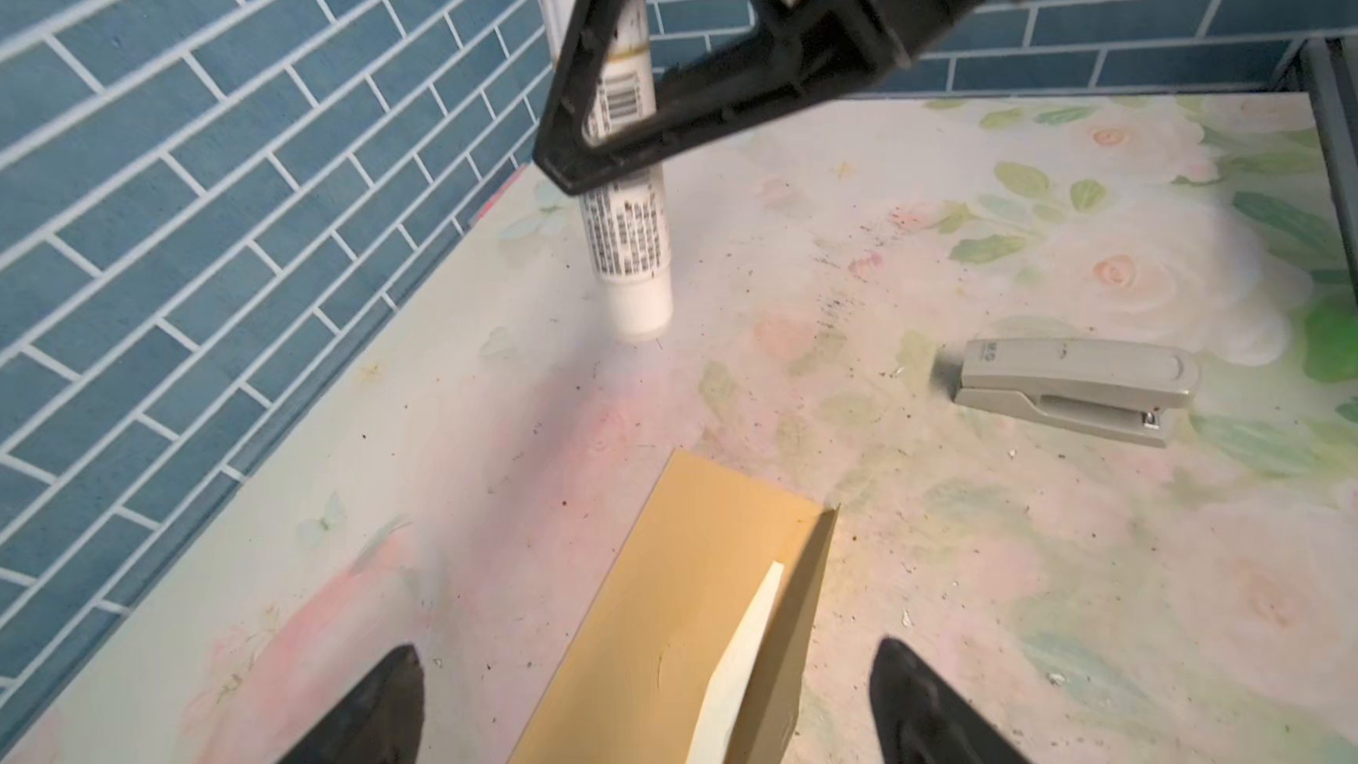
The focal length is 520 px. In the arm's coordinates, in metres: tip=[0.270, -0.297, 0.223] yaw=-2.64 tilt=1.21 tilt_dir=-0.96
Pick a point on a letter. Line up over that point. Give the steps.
Letter: pixel (742, 658)
Spot straight below the gripper: below the picture
Offset right in the picture ~ 0.002 m
Offset up in the picture ~ 0.053 m
Picture right, in the arm's axes = (cos(yaw), sin(yaw)) = (cos(-2.64), sin(-2.64)) = (-0.877, -0.481)
Picture up, in the arm's axes = (-sin(yaw), cos(yaw)) = (0.481, -0.877)
Move = offset right * picture right + offset up * picture up = 0.002 * (-0.877, -0.481) + 0.053 * (0.481, -0.877) = (0.024, -0.047) m
Goal = tip + move = (0.270, -0.297) + (0.024, -0.047) = (0.294, -0.344) m
Distance to move = sqrt(0.024**2 + (-0.047)**2) = 0.053 m
Lined up to begin with (within 0.02 m)? 0.053 >= 0.02, so no
